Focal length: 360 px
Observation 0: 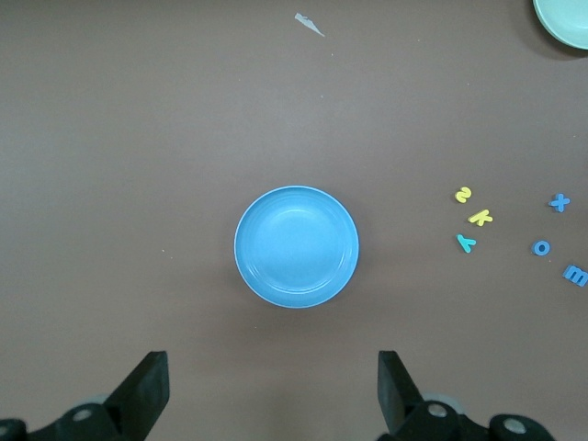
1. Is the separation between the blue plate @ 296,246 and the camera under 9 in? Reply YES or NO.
NO
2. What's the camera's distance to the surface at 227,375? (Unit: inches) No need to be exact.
approx. 24 in
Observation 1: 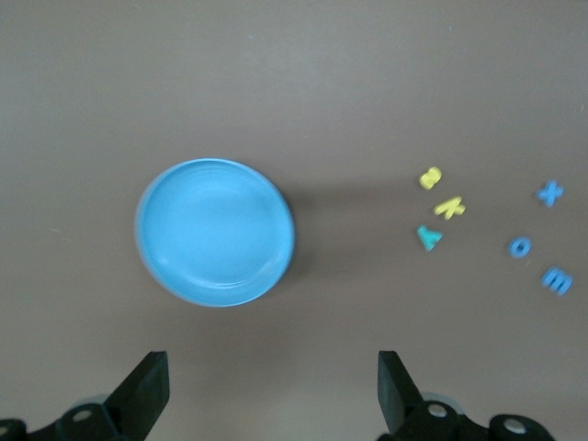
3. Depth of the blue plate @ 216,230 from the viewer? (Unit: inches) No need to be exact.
approx. 18 in
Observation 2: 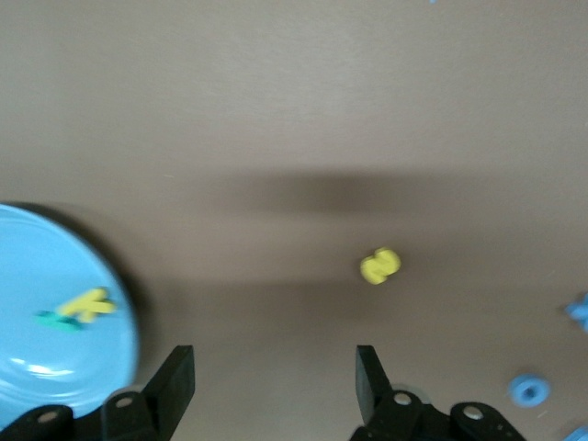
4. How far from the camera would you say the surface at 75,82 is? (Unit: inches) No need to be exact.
approx. 9 in
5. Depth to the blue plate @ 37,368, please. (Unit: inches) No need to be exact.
approx. 12 in
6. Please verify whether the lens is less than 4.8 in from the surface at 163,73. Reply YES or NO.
NO
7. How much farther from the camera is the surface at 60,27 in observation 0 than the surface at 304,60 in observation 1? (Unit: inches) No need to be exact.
5 in
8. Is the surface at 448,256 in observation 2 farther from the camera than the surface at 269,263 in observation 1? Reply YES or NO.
NO
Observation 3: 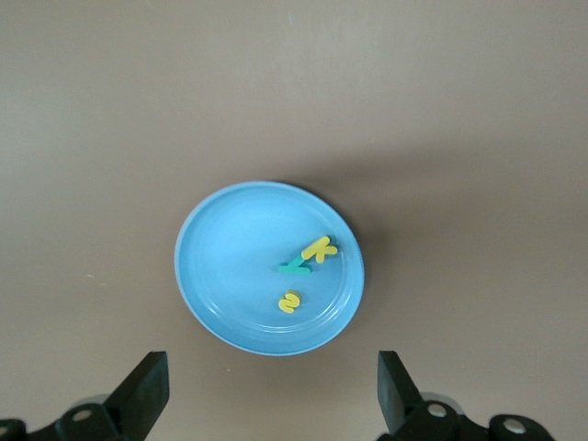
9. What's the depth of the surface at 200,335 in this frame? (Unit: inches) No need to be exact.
approx. 17 in
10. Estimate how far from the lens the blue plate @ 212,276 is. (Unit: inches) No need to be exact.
approx. 15 in
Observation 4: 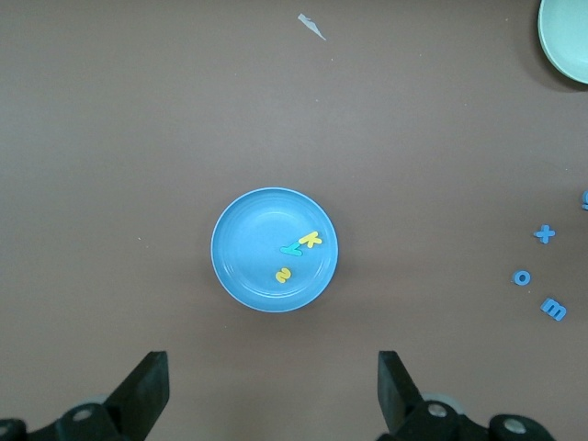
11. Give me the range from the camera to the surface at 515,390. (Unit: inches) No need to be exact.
approx. 24 in
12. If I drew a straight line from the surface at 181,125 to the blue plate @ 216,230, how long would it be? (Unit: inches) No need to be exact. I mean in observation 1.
approx. 5 in
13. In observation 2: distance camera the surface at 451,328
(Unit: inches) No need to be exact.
approx. 11 in
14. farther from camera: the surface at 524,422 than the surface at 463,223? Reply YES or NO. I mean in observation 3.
NO
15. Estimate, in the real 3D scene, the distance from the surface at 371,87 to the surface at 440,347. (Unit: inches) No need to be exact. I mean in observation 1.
approx. 15 in
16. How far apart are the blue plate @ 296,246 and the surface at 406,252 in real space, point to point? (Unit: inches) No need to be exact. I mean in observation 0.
approx. 7 in
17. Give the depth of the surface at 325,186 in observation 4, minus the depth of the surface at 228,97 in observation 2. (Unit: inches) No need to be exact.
13 in
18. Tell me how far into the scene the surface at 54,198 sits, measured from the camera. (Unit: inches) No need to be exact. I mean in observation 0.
approx. 23 in
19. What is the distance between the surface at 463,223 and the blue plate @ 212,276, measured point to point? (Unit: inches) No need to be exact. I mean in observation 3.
approx. 11 in
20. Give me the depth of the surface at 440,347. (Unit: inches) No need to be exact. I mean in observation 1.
approx. 20 in
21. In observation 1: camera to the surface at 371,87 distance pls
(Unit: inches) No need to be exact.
approx. 17 in
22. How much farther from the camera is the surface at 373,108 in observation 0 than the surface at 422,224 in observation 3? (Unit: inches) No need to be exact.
8 in
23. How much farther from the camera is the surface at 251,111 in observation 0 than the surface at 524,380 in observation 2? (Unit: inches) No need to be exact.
11 in
